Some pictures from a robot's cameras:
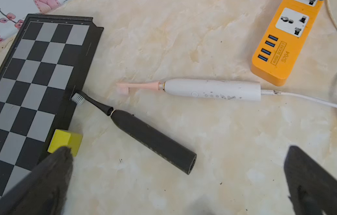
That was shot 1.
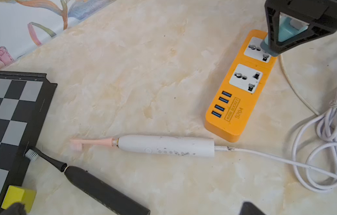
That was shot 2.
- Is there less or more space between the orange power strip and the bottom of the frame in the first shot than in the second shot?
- More
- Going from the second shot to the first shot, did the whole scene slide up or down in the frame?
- Up
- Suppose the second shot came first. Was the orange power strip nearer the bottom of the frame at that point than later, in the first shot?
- Yes
